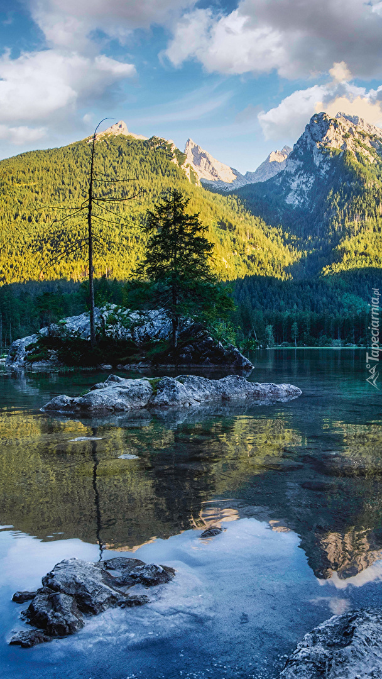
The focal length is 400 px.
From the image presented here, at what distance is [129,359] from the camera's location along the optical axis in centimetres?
3050

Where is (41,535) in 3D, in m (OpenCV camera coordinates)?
(-1.64, 2.16, 4.43)

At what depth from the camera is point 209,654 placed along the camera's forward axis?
2.67 meters

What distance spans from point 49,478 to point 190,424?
16.8 ft

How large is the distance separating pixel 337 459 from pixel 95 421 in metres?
6.90

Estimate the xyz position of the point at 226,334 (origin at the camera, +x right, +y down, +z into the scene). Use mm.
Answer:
(2889, -435, 32719)

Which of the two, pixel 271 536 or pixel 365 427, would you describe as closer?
pixel 271 536

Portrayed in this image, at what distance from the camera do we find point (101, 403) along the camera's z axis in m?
13.4

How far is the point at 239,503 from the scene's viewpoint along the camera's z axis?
5.36m

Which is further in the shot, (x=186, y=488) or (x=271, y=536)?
(x=186, y=488)

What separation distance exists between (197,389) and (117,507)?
10687 mm

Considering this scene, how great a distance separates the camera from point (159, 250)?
25.2 meters

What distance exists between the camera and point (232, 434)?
953 cm

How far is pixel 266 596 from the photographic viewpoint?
130 inches

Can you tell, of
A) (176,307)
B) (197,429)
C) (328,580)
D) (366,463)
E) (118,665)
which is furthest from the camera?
(176,307)

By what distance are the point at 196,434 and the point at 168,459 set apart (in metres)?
2.20

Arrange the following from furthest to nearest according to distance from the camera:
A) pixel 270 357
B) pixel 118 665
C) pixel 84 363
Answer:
pixel 270 357 → pixel 84 363 → pixel 118 665

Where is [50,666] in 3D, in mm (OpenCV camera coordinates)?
(-894, 2083, 2561)

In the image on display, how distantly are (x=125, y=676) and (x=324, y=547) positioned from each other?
7.77ft

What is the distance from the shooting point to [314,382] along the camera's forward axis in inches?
851

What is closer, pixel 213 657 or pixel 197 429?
pixel 213 657

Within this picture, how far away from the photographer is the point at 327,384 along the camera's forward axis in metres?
20.6

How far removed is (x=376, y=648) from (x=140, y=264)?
24.4 meters
